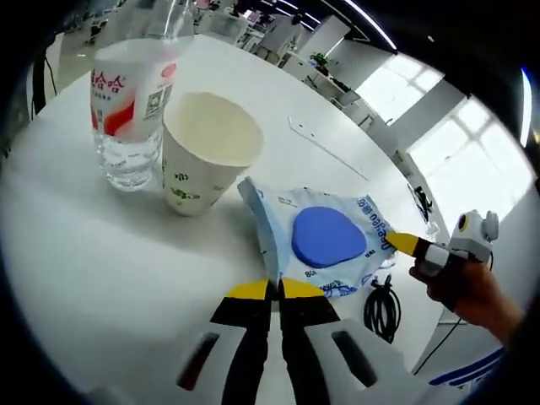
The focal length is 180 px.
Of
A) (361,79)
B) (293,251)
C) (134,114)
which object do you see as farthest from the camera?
(361,79)

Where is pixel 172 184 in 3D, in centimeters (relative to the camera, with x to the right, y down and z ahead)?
(-6.7, -1.1, 10.3)

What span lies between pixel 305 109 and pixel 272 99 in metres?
0.13

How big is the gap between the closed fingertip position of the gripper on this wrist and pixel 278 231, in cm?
2.9

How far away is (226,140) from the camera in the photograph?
0.12m

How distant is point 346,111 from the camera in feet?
9.36

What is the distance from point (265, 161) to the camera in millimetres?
239

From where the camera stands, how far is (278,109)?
36.5 centimetres

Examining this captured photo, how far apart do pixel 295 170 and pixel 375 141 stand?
1.60 meters

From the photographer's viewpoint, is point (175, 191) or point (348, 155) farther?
point (348, 155)

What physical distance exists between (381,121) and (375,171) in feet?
4.05

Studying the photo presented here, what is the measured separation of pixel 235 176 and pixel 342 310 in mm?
196

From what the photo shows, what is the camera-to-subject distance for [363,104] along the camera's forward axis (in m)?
3.19

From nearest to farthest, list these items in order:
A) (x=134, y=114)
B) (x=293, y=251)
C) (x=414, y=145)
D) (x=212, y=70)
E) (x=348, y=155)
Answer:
(x=134, y=114) < (x=293, y=251) < (x=212, y=70) < (x=348, y=155) < (x=414, y=145)

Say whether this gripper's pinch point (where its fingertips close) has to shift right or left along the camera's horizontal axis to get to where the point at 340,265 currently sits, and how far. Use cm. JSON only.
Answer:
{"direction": "right", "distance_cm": 6.8}

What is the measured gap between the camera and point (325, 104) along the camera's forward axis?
0.72 meters

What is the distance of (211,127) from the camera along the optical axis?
0.390 feet

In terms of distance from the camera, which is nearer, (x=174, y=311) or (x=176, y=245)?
(x=174, y=311)

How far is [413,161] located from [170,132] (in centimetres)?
299.2

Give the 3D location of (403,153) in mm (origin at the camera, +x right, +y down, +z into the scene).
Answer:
(2030, -751, 2216)

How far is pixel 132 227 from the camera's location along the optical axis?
0.11 m

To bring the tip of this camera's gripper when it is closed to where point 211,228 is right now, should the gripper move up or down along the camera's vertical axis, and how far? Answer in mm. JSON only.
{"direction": "up", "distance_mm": 26}

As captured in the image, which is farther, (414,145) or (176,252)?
(414,145)

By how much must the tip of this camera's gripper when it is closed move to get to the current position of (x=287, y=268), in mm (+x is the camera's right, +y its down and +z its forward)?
(12, 4, 11)

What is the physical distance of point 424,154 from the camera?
6.333ft

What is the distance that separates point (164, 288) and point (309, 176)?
24.8 cm

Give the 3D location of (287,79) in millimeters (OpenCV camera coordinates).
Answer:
(48, -489, 602)
